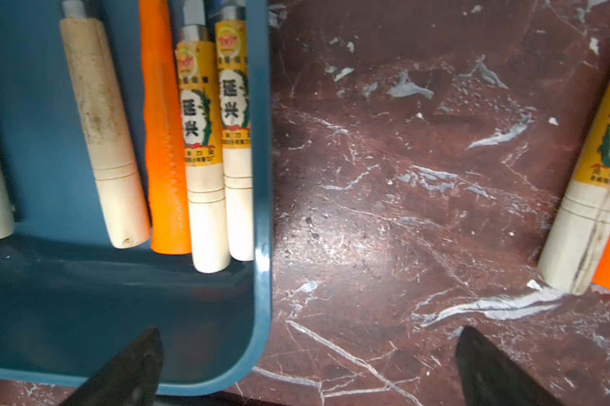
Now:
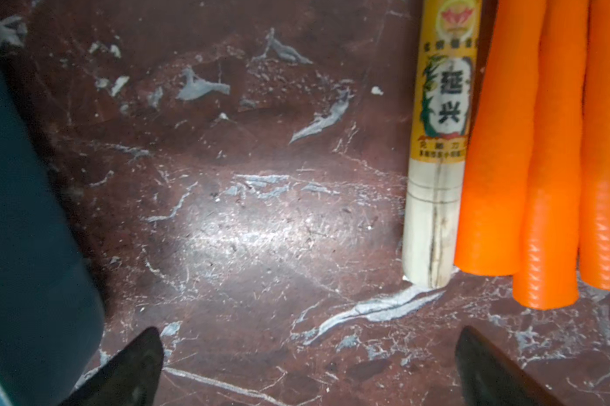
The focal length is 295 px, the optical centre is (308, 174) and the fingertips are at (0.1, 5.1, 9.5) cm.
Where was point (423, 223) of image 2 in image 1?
[579, 236]
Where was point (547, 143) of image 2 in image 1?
out of view
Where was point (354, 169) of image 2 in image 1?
[515, 181]
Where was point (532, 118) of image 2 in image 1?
out of view
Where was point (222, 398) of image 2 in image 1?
[330, 360]
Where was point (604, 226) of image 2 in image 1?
out of view
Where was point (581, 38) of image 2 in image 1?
out of view
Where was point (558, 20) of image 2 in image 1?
out of view
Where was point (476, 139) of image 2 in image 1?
out of view
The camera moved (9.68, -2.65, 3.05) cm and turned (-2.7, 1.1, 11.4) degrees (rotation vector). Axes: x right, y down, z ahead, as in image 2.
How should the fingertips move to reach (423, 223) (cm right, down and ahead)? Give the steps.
Same point in image 1: (579, 236)
Lens distortion: small
Corrected for the turn = (579, 236) rotated by (2.7, -1.1, -11.4) degrees = (573, 168)
Shift in x = 573 - 423 = 150 px
Pixels from centre = 573 - 308 = 265 px
Depth = (focal length * move right - pixels from centre * move ahead) / shift = (295 * 9.68 - 265 * 3.05) / 150 = (2855.6 - 808.25) / 150 = 2047.35 / 150 = 13.6 cm
Right of the camera: about 5.4 cm
Down from the camera: about 2.1 cm
Offset = (right, down, depth) - fingertips = (5.4, 2.1, 13.6) - (0.1, 5.1, 9.5) = (5.3, -3.0, 4.1) cm
Would closing now pinch that exact spot? no
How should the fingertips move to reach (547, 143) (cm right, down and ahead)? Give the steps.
Same point in image 1: out of view, so can't triangulate
Depth by eye: about 13.1 cm
Right of the camera = (x - centre x) * depth / focal length = (547 - 308) * 13.1 / 295 = 10.6 cm
Down from the camera = (y - centre y) * depth / focal length = (143 - 174) * 13.1 / 295 = -1.4 cm
Offset = (right, down, depth) - fingertips = (10.6, -1.4, 13.1) - (0.1, 5.1, 9.5) = (10.5, -6.5, 3.6) cm
Would closing now pinch that exact spot? no
